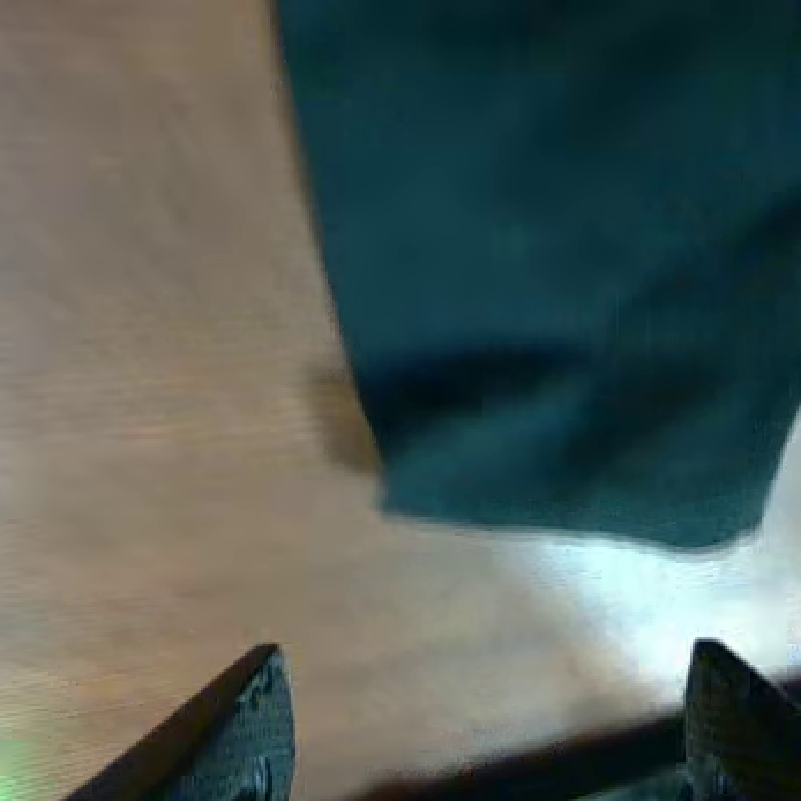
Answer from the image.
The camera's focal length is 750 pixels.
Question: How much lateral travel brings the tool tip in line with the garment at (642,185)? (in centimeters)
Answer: 3.2 centimetres right

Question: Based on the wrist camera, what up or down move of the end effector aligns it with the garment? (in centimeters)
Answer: 4.6 centimetres up

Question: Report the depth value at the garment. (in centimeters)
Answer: 16.0 centimetres

